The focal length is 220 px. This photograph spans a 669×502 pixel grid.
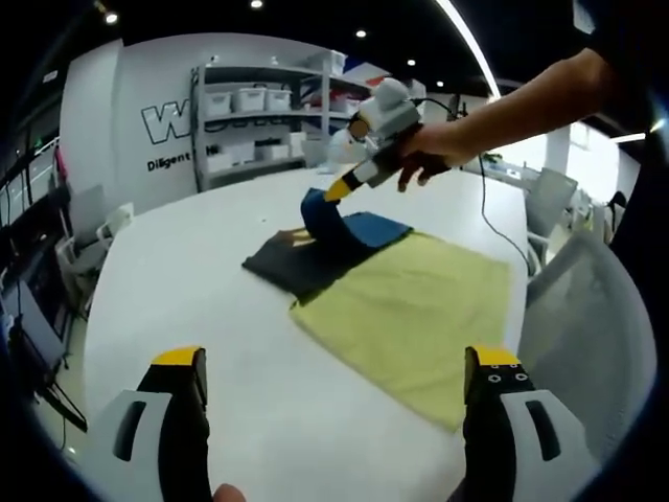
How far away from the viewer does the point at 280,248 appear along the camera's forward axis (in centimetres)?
41.2

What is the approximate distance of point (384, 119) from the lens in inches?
9.68

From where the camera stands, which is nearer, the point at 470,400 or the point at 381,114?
the point at 470,400

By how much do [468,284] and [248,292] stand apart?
1.153 feet

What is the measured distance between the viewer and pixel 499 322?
0.801 ft

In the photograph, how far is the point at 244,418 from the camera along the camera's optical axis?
0.481 feet

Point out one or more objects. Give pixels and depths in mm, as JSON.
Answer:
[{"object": "smooth white worktop", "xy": [199, 272], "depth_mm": 345}, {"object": "metal shelf rack", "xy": [261, 126], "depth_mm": 2452}, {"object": "flat yellow-green rectangular cloth template", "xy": [418, 314], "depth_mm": 273}]

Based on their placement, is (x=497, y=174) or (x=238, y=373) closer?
(x=238, y=373)

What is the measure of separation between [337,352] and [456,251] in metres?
0.334

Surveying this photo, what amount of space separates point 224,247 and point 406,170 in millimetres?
381

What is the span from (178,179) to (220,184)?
1.747ft

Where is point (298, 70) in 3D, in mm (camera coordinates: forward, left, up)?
(1883, 458, 2038)

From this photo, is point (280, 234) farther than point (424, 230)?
No

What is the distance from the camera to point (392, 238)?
1.476ft

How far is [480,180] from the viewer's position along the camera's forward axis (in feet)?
4.478

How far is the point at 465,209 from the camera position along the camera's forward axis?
26.90 inches

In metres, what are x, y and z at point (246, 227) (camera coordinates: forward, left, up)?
(0.515, 0.229, 0.056)

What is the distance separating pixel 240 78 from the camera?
72.13 inches
